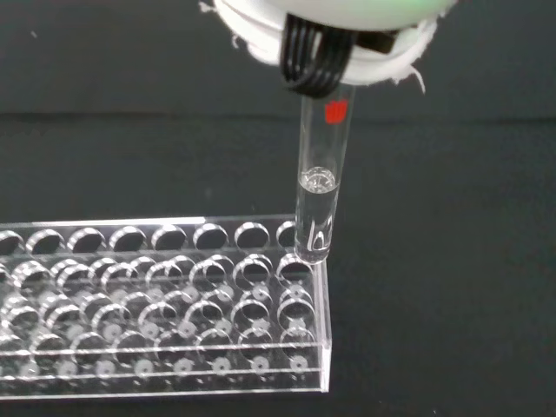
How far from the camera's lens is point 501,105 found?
461mm

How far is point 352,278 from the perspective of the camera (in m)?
0.36

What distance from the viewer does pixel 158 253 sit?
37.5 cm

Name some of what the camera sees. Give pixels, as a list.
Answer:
- test tube [316,196]
- clear rack [174,287]

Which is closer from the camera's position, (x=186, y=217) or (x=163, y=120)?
(x=186, y=217)

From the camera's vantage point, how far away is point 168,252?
1.231 feet

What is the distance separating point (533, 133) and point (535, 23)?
15.7 centimetres

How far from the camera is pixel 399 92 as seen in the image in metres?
0.47

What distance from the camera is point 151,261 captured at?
0.37 m

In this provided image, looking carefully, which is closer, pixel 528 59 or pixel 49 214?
pixel 49 214

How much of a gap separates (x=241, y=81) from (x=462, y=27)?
0.744 ft

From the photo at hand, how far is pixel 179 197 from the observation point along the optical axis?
0.41m

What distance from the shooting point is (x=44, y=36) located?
0.54 metres

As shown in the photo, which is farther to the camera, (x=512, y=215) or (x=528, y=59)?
(x=528, y=59)

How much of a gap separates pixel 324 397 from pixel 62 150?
0.29 meters

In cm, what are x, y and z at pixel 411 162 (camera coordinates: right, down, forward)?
(10.4, -3.7, 42.4)

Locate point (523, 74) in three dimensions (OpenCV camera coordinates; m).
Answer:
(0.219, -0.122, 0.484)

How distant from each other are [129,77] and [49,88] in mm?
72
